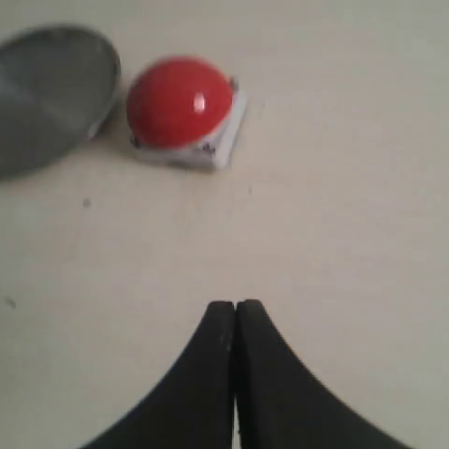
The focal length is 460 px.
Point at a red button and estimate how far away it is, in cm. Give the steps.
Pixel: (181, 97)
Opposite edges: (140, 139), (212, 66)
Size in the image = √((212 - 140)² + (139 - 66)²) = 103 px
Actual size ≈ 8.2 cm
Distance = focal length · actual size / size in the image = 460 · 8.2 / 103 = 36.6 cm
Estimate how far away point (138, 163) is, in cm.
41.3
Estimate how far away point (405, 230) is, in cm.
32.8
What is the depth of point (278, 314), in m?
0.325
